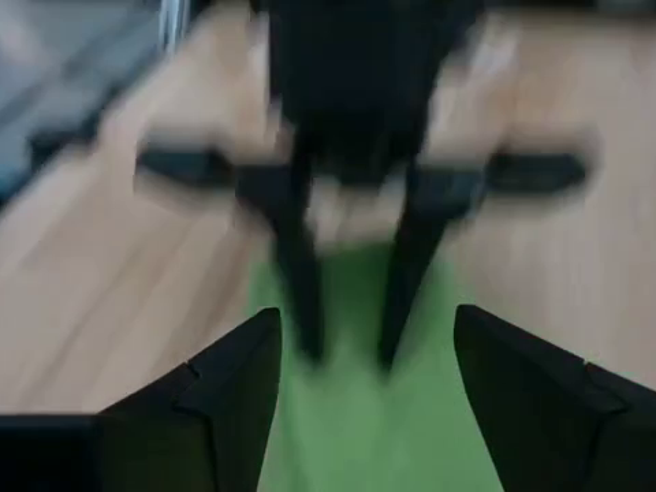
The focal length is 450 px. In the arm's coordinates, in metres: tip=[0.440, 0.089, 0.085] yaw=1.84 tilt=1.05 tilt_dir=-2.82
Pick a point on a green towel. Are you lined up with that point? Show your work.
Green towel: at (372, 431)
Where the gripper would land, going straight down: (371, 443)
Gap right in the picture ≈ 0.000 m
Gap up in the picture ≈ 0.005 m
Picture right, in the arm's axes = (cos(yaw), sin(yaw)) = (cos(1.84), sin(1.84)) = (-0.266, 0.964)
Picture up, in the arm's axes = (-sin(yaw), cos(yaw)) = (-0.964, -0.266)
Move = gap right * picture right + gap up * picture up = 0.000 * (-0.266, 0.964) + 0.005 * (-0.964, -0.266) = (-0.005, -0.001) m
Target = tip + move = (0.440, 0.089) + (-0.005, -0.001) = (0.435, 0.088) m
Distance to move = sqrt((-0.005)^2 + (-0.001)^2) = 0.005 m
Lined up (within 0.02 m)? 0.005 < 0.02, so yes
